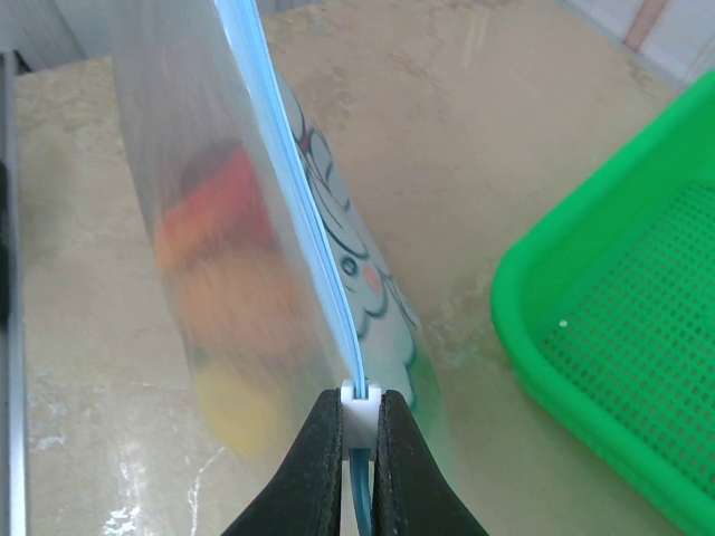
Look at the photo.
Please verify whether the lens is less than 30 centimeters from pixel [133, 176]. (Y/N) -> N
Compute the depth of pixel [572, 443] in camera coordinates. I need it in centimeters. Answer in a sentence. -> Along the camera's viewing axis, pixel [572, 443] is 29.7 centimeters out.
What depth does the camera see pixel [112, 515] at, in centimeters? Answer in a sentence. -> In this image, the depth of pixel [112, 515] is roughly 27.9 centimeters.
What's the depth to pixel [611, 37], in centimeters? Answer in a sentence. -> Along the camera's viewing axis, pixel [611, 37] is 58.6 centimeters out.
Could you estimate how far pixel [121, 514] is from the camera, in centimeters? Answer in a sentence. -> In camera coordinates, pixel [121, 514] has a depth of 27.9 centimeters.
